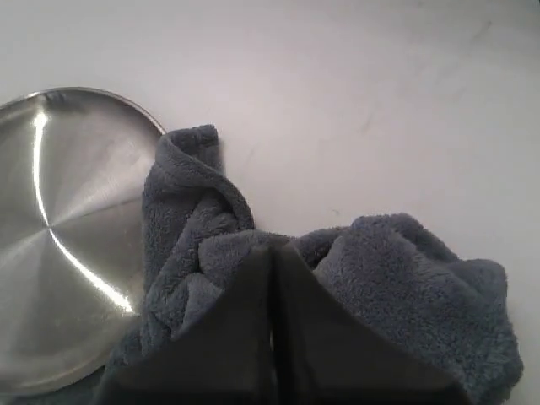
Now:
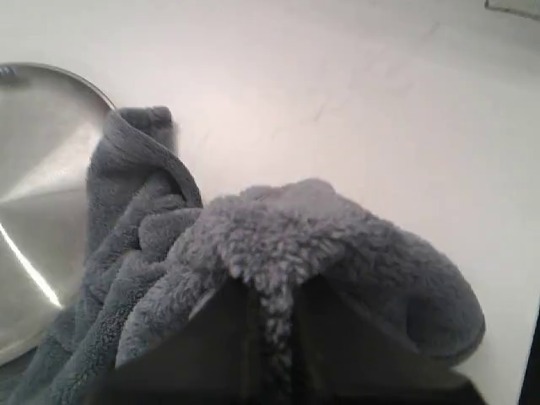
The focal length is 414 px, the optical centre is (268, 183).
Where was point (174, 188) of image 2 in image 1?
[225, 207]
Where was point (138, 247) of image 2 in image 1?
[199, 270]
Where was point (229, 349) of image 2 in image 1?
on the gripper
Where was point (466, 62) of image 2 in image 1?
[520, 64]
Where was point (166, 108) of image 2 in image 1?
[212, 126]
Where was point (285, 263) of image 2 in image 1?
moved
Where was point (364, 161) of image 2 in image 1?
[415, 173]
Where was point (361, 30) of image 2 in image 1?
[406, 34]
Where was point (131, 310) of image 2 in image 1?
hidden
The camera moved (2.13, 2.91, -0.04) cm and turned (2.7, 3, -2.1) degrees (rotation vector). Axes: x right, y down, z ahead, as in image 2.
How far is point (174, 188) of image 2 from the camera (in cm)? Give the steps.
Same point in image 1: (225, 207)
Lens distortion: small
With the camera's turn undone = (225, 207) rotated by (-2.7, -3, 2.1) degrees = (202, 225)
Disparity in y = 225 - 188 = 37 px
Pixels from centre = 225 - 183 = 42 px
Depth = (focal length * move down - pixels from centre * move ahead) / disparity = (414 * 2.91 - 42 * (-0.04)) / 37 = (1204.74 - (-1.68)) / 37 = 1206.42 / 37 = 32.6 cm
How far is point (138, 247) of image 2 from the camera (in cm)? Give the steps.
Same point in image 1: (199, 270)
Lens distortion: small
With the camera's turn undone = (199, 270) rotated by (-2.7, -3, 2.1) degrees = (172, 289)
Disparity in y = 289 - 247 = 42 px
Pixels from centre = 289 - 183 = 106 px
Depth = (focal length * move down - pixels from centre * move ahead) / disparity = (414 * 2.91 - 106 * (-0.04)) / 42 = (1204.74 - (-4.24)) / 42 = 1208.98 / 42 = 28.8 cm
